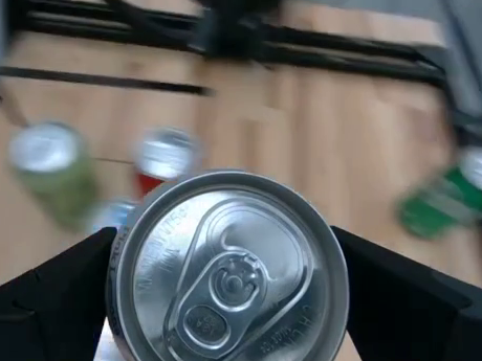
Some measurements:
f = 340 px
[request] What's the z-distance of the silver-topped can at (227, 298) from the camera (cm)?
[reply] 7.9
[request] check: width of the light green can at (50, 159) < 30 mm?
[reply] no
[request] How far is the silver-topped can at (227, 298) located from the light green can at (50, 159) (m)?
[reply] 0.237
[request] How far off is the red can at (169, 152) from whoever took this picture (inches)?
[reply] 11.1
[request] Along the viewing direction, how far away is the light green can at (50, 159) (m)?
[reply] 0.277
